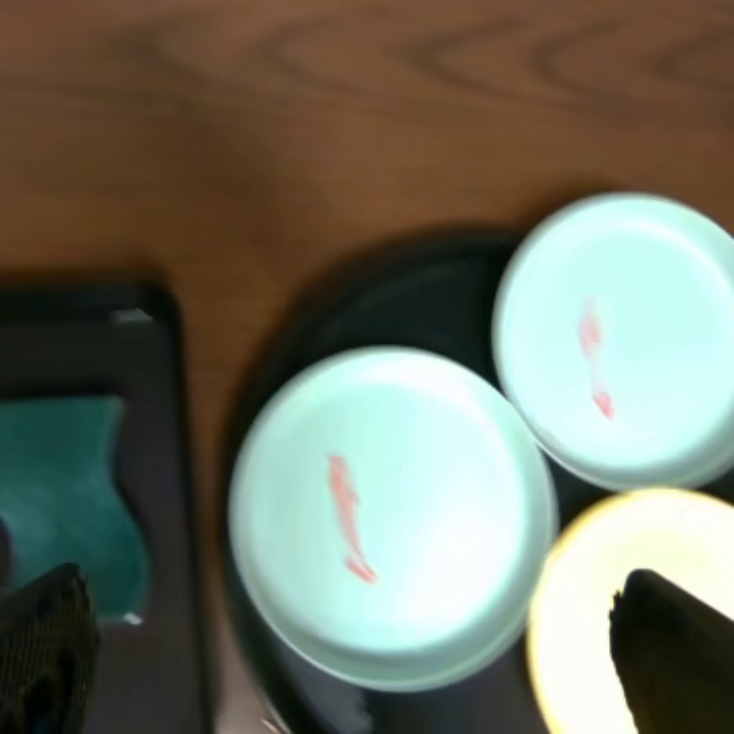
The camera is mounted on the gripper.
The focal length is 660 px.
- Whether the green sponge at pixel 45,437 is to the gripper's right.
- no
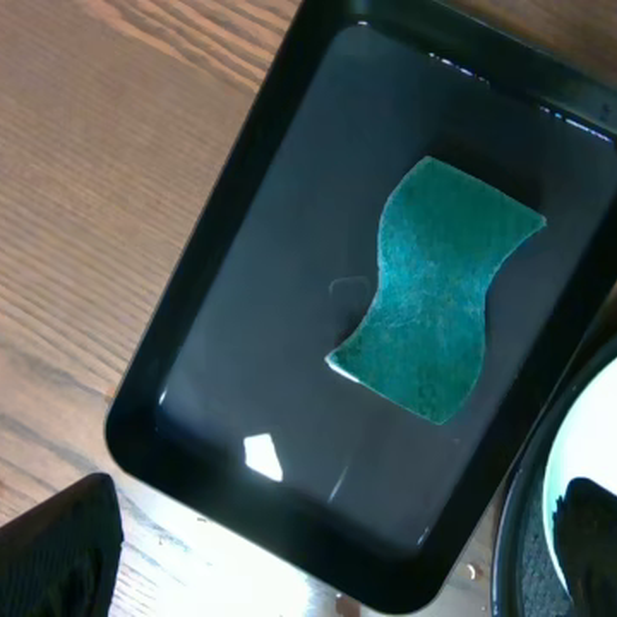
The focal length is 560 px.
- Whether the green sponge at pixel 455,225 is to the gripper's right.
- yes
